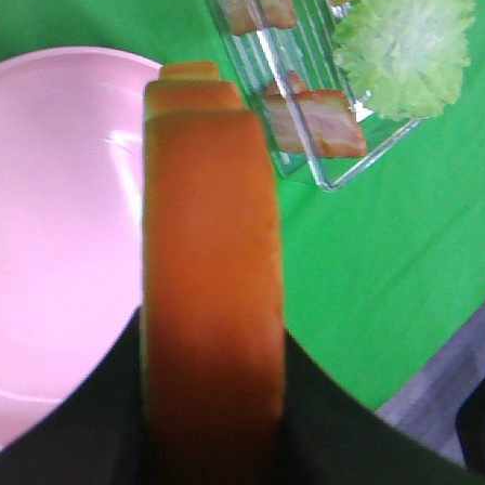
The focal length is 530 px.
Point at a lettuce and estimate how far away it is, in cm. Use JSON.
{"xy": [402, 43], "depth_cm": 37.5}
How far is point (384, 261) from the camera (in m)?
0.448
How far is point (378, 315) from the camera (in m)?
0.447
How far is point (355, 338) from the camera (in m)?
0.434
